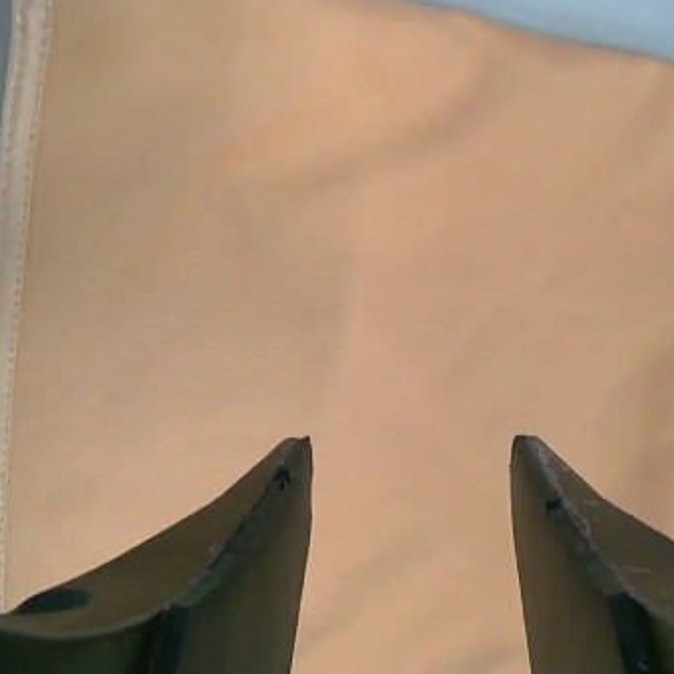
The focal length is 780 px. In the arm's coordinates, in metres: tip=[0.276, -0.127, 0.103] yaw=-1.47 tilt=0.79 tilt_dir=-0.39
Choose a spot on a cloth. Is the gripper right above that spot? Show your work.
Cloth: pixel (404, 235)
Where the gripper would land: (278, 364)
Offset right in the picture ~ 0.042 m
Offset up in the picture ~ 0.037 m
Picture right, in the arm's axes = (cos(yaw), sin(yaw)) = (cos(-1.47), sin(-1.47)) = (0.101, -0.995)
Picture up, in the arm's axes = (-sin(yaw), cos(yaw)) = (0.995, 0.101)
Move = offset right * picture right + offset up * picture up = 0.042 * (0.101, -0.995) + 0.037 * (0.995, 0.101) = (0.041, -0.038) m
New position = tip + move = (0.276, -0.127) + (0.041, -0.038) = (0.317, -0.165) m
Distance to move = sqrt(0.041**2 + (-0.038)**2) = 0.056 m
Lined up (within 0.02 m)? 0.056 >= 0.02, so no
